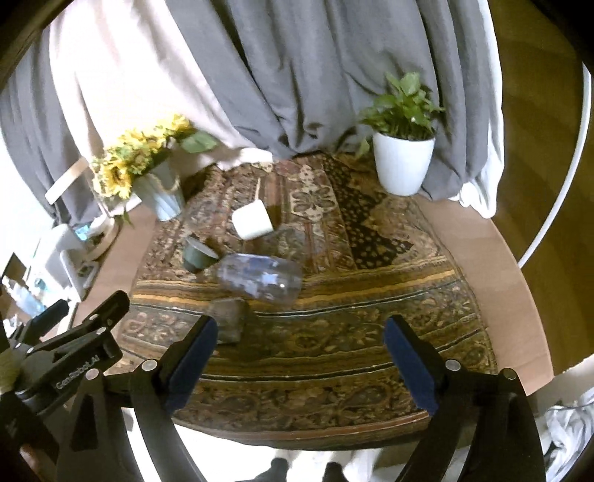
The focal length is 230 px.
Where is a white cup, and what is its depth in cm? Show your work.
Pixel: (250, 220)
Opposite edges: (234, 227), (267, 214)
Size in the image = sqrt((267 - 234)^2 + (227 - 214)^2) = 35 px
Real size ≈ 6.7 cm
Depth = focal length * real size / size in the image = 230 * 6.7 / 35 = 44.0 cm
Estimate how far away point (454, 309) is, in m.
0.292
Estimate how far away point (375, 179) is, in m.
0.521
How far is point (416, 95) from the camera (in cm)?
33.8
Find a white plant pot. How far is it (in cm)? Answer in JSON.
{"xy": [403, 161], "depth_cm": 40.1}
